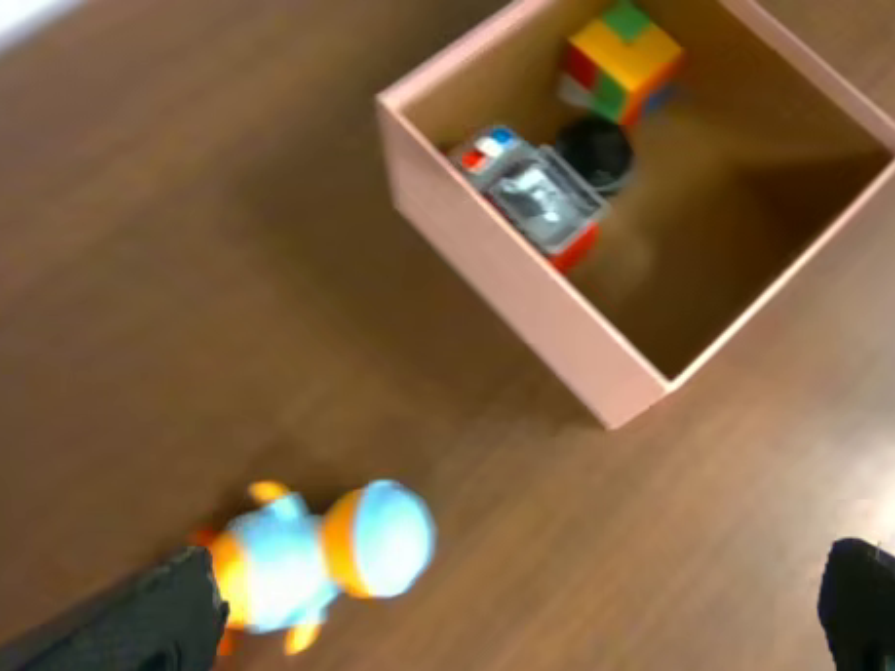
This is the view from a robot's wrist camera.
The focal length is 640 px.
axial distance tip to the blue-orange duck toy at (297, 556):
15.1 cm.
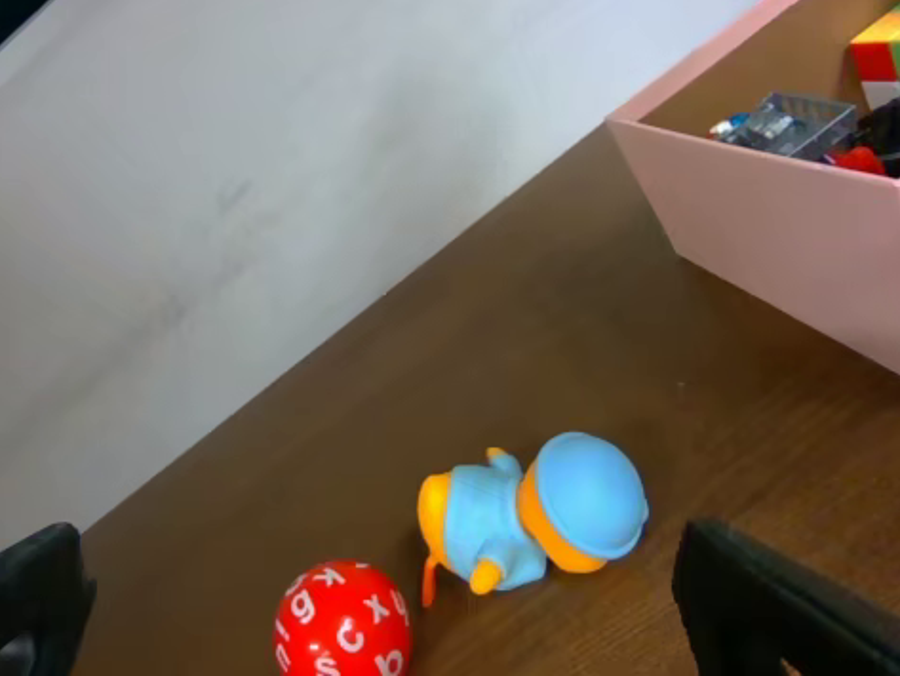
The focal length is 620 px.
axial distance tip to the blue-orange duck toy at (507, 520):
14.0 cm.
